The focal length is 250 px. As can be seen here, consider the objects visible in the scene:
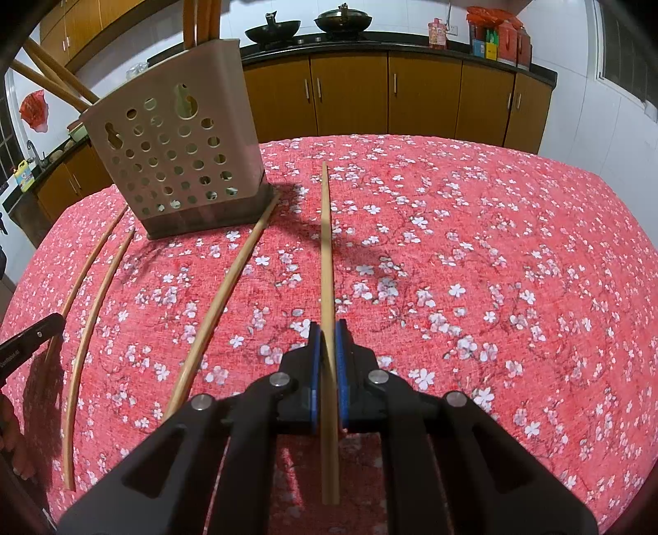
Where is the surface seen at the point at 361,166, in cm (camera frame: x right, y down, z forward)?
(3.4, -10.4, 24.2)

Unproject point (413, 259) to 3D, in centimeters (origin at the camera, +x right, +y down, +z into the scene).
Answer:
(5.6, -0.6, 15.9)

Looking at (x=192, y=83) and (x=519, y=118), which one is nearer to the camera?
(x=192, y=83)

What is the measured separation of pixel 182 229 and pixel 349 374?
19.3 centimetres

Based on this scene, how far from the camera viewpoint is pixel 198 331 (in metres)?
0.133

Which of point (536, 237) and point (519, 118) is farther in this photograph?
point (519, 118)

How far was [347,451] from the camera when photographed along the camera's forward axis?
0.091 metres

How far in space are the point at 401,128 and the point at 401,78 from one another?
0.290m

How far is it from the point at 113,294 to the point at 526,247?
0.351 m

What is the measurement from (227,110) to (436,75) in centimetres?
135.2

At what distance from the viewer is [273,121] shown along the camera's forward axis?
1.129 m

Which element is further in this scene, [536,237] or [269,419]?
[536,237]

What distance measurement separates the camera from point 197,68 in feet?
0.321

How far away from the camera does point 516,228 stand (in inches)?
6.80

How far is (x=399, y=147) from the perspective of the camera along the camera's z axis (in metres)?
0.271

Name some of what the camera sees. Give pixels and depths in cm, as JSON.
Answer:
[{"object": "utensil holder", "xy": [181, 161], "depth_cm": 14.8}]

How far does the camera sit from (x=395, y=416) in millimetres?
62

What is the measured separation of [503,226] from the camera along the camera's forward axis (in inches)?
6.87
